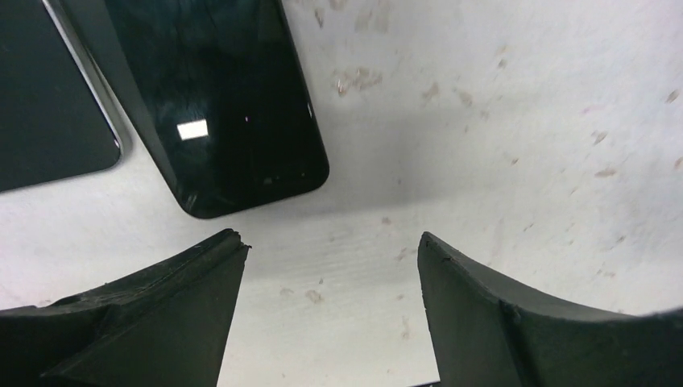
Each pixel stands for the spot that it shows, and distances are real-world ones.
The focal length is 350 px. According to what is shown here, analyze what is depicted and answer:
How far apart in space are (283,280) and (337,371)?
91 mm

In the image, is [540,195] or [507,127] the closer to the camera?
[507,127]

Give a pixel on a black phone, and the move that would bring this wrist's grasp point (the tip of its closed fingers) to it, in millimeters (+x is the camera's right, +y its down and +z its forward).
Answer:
(217, 105), offset (-45, -55, -7)

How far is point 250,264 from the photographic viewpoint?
189 mm

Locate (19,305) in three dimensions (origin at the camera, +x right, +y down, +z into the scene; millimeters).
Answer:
(-171, 57, 184)

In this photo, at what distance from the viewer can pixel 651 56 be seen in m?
0.16

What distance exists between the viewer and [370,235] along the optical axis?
189 millimetres

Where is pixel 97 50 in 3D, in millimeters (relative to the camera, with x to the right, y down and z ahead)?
(-88, -54, 125)

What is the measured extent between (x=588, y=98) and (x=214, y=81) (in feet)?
0.56

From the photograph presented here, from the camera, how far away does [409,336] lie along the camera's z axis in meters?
0.23

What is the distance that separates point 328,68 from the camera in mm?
145

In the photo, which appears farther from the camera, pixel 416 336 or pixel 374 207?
pixel 416 336

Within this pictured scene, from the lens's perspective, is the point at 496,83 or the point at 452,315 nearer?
the point at 452,315

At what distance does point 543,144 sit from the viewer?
17.4 centimetres

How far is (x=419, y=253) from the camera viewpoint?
0.479ft

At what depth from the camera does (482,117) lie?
0.535 ft

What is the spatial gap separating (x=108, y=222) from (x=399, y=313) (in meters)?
0.17
